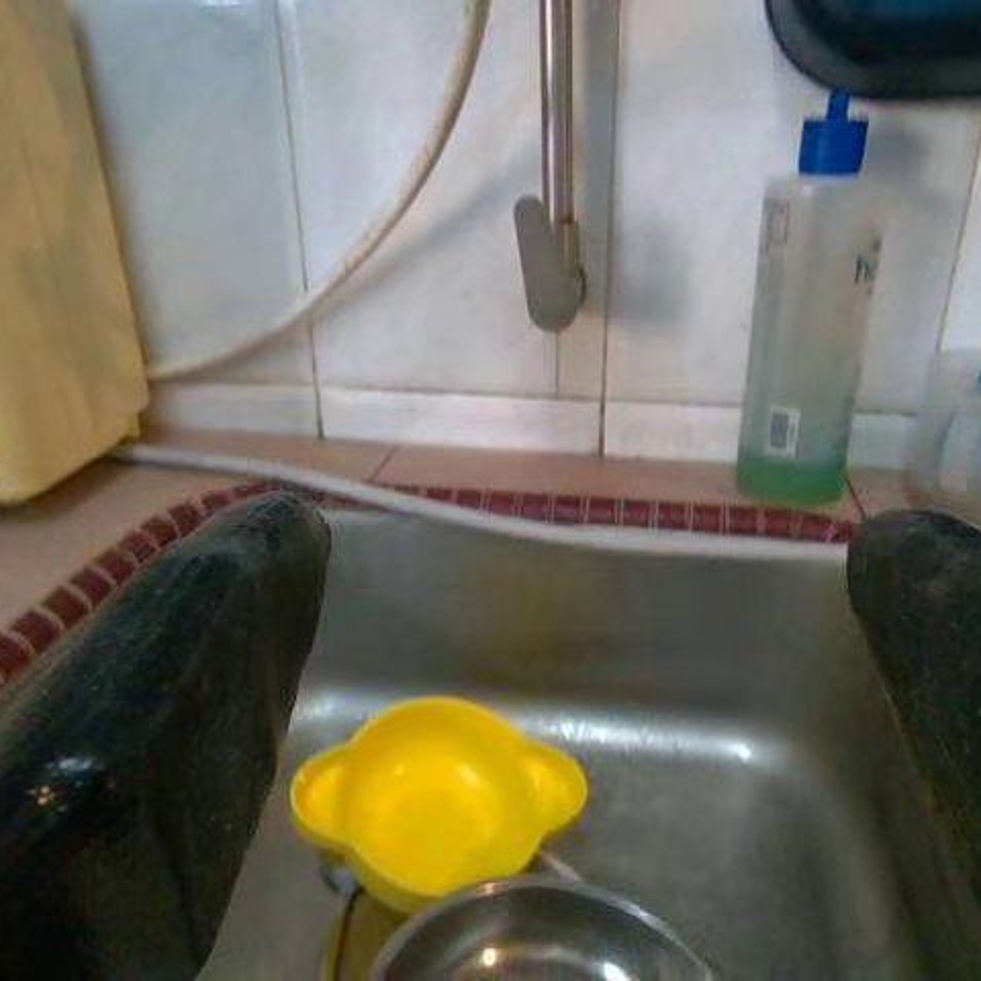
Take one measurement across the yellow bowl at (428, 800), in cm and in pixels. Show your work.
Actual size ≈ 10.7 cm
Edges: (356, 873), (508, 721)
Size in the image = √((508 - 356)² + (873 - 721)²) = 215 px
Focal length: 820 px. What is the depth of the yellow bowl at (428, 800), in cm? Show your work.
Distance from the camera = focal length × actual size / size in the image = 820 × 10.7 / 215 = 40.8 cm
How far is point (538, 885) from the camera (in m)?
0.360
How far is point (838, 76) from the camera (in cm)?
41.8
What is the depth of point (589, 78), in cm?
43.8
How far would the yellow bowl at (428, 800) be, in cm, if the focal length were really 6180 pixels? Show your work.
Distance from the camera = focal length × actual size / size in the image = 6180 × 10.7 / 215 = 307.6 cm
